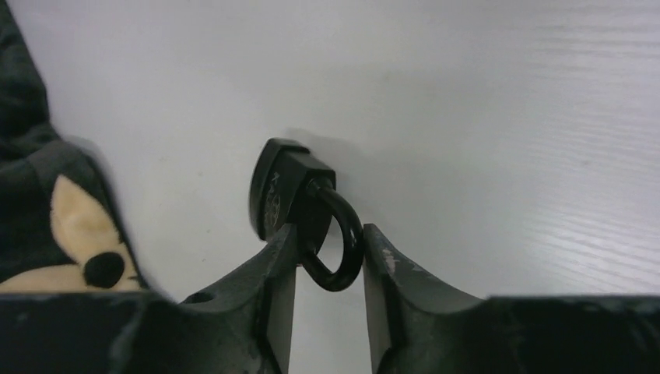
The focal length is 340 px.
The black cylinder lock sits 2 cm from the gripper's fingertips.
